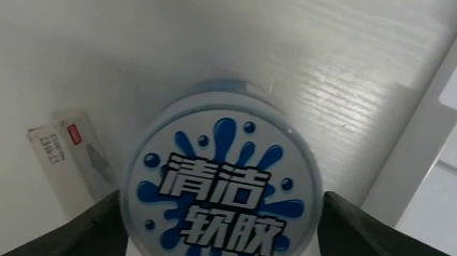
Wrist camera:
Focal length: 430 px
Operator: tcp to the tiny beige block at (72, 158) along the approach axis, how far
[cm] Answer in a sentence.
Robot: The axial distance from the jaws to the tiny beige block at (72, 158) is 2.6 cm.
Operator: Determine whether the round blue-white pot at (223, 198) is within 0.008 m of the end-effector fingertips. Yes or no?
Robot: No
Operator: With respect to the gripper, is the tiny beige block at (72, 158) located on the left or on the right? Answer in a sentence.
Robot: From the hand's current position, the tiny beige block at (72, 158) is to the left.
